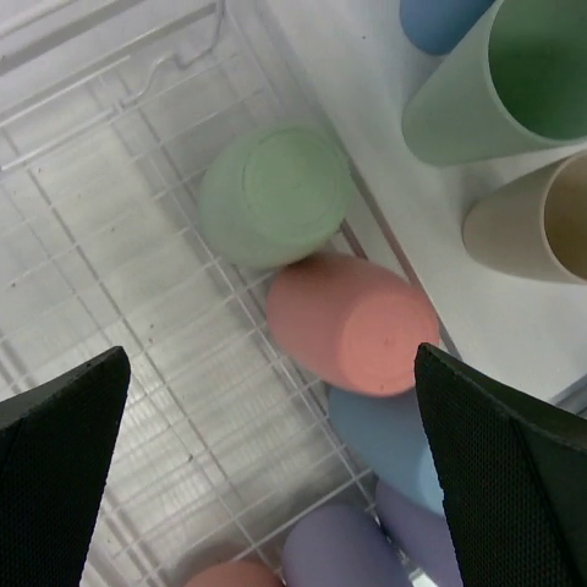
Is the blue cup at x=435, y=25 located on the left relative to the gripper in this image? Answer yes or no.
No
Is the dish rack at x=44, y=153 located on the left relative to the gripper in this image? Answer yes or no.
Yes
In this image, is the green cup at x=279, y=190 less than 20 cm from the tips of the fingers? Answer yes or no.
Yes
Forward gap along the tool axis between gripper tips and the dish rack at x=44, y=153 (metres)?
0.199 m
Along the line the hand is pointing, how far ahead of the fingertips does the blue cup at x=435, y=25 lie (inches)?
10.5 in
